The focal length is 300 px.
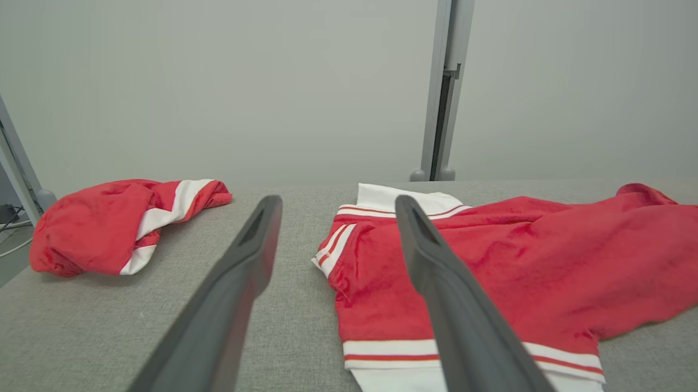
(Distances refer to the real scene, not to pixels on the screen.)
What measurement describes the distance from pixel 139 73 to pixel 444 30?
0.685 m

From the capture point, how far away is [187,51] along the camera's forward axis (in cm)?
65.2

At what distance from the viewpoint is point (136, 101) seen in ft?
2.262

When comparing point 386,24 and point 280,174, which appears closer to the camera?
point 386,24

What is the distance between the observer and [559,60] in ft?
2.322

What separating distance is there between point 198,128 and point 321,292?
62.9 centimetres

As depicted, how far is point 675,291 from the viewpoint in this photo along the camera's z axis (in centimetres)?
23.1

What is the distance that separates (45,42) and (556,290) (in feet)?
3.235

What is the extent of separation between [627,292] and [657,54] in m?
0.831

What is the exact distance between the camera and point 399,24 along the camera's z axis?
2.155ft

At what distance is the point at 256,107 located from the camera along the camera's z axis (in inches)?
28.25

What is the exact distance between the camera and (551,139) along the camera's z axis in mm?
796

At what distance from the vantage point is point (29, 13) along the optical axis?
58.8 centimetres

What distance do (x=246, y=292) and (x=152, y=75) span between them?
783 mm

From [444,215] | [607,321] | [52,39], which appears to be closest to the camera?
[607,321]

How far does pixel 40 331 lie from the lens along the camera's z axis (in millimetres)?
227

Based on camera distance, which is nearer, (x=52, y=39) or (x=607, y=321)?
(x=607, y=321)

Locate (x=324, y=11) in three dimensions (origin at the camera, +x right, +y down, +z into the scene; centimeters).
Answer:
(-5.0, -39.1, 63.9)

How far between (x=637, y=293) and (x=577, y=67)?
701 mm

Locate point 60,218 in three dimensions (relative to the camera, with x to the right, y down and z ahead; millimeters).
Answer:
(-306, 23, 307)

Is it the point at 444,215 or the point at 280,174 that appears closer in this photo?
the point at 444,215

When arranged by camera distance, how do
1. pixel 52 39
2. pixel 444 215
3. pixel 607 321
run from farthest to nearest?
pixel 52 39
pixel 444 215
pixel 607 321

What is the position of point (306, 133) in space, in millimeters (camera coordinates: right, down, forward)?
(-104, -157, 751)
